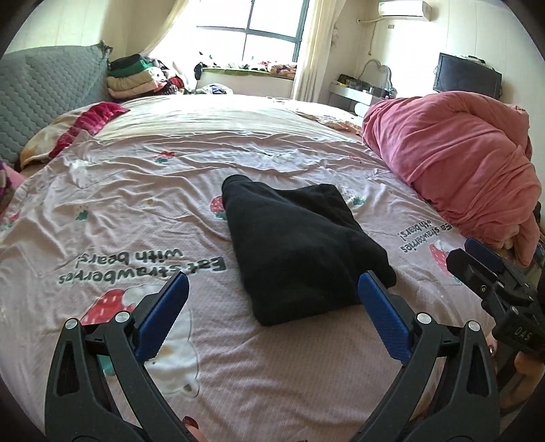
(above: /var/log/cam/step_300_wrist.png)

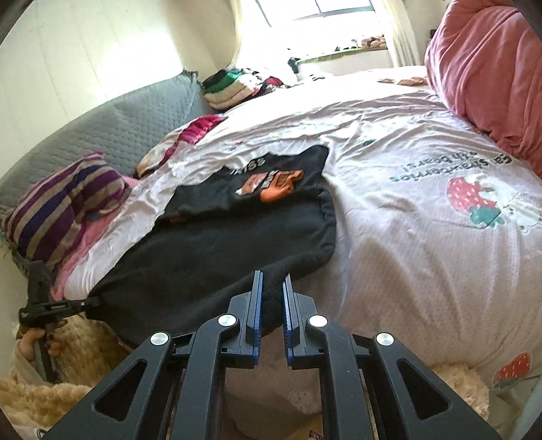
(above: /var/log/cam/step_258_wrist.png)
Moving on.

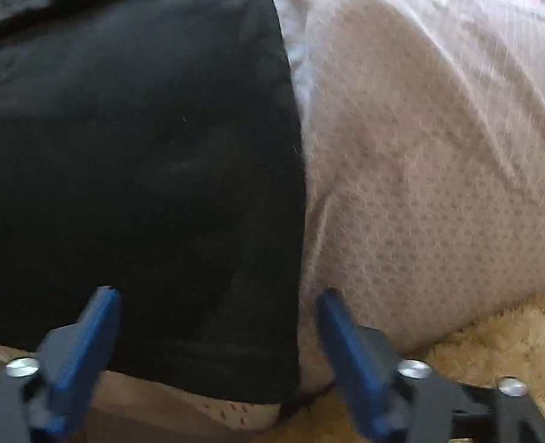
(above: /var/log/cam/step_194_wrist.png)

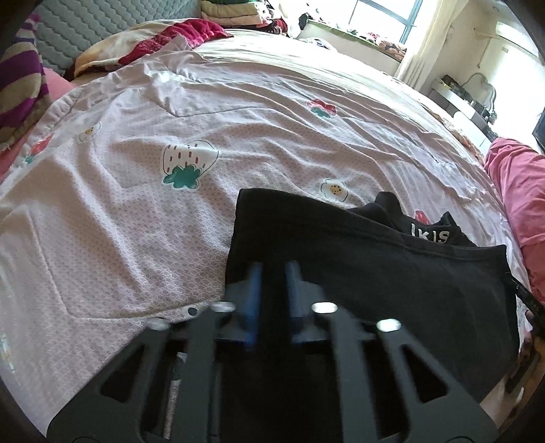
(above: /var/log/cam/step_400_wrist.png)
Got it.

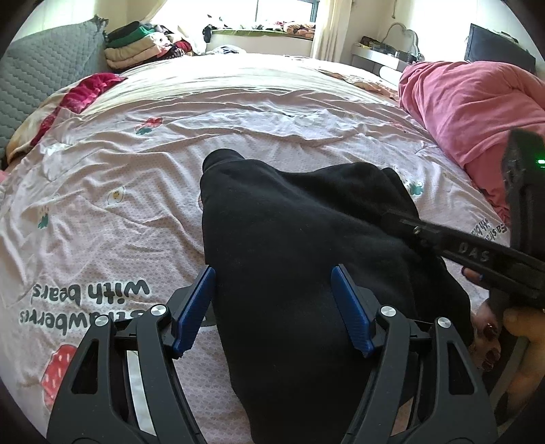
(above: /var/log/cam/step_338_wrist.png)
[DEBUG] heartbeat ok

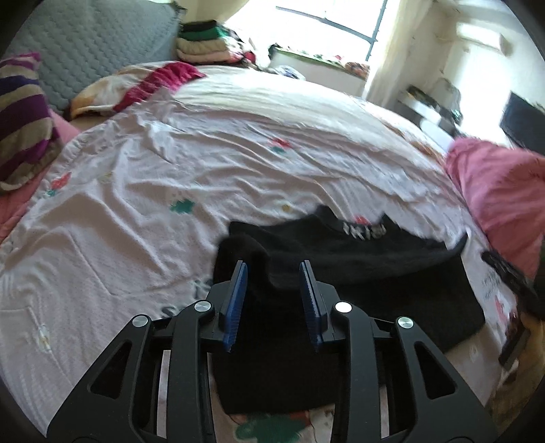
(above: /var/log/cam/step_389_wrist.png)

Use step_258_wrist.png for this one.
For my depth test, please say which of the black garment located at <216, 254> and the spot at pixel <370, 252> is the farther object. The black garment located at <216, 254> is further.
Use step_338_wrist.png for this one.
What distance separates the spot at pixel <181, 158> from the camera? It's about 27.6 cm away.
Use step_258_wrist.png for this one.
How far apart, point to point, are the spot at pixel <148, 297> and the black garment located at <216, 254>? Best guess: 13.5 cm.
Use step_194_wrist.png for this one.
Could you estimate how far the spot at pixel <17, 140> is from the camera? It's about 15.0 cm away.
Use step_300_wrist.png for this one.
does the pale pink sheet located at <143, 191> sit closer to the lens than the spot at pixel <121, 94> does yep
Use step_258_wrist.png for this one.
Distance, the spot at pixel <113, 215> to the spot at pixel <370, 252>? I'd say 93.9 cm.
